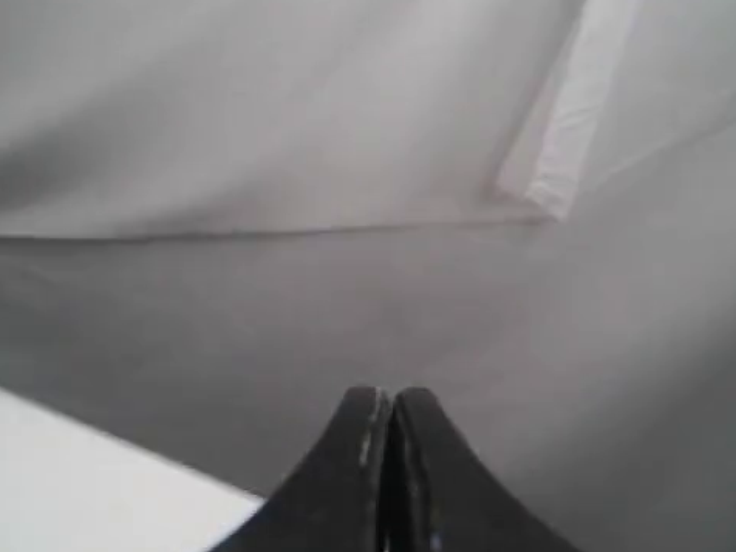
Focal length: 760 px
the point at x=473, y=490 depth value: 85 mm
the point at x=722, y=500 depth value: 1092 mm
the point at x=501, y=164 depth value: 954 mm
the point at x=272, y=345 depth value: 1155 mm
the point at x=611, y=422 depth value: 1080 mm
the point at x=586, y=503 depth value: 1141 mm
